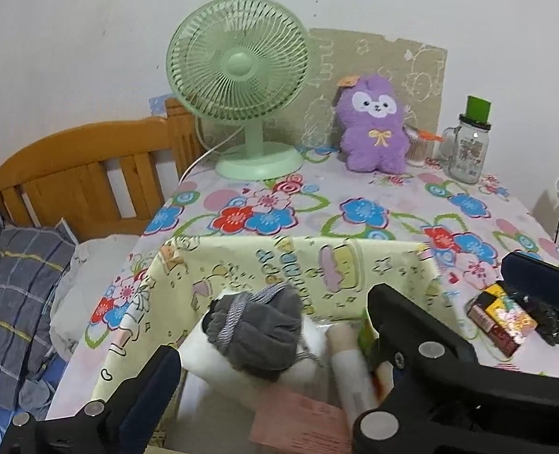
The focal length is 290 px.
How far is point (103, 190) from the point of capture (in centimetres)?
71.7

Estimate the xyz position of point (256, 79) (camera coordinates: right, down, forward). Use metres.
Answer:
(-0.034, -0.219, 0.387)

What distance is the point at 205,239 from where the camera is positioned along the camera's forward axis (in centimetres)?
20.4

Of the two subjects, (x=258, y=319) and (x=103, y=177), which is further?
(x=103, y=177)

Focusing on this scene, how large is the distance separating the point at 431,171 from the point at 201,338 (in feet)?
1.896

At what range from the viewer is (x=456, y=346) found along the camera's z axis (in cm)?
6.1

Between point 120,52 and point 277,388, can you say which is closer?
point 277,388

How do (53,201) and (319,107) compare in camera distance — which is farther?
(53,201)

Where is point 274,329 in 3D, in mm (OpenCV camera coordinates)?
(-3, 57, 156)

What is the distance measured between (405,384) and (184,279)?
7.37 inches

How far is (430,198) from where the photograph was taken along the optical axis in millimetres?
459

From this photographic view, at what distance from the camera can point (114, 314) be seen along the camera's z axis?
26.8cm

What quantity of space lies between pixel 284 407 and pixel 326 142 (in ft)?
1.990

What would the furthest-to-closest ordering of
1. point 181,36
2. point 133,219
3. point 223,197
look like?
1. point 133,219
2. point 223,197
3. point 181,36

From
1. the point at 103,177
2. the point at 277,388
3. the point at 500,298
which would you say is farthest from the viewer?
the point at 103,177

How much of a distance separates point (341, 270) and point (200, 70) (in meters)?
0.353

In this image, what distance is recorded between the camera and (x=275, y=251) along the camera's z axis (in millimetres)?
203

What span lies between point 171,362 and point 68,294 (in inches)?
18.47

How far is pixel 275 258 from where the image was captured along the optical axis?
0.205 m

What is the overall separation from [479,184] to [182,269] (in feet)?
2.032

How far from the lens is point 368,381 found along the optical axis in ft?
0.530

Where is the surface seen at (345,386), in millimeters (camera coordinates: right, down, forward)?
(43, 103, 165)

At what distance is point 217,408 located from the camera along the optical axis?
0.601 feet
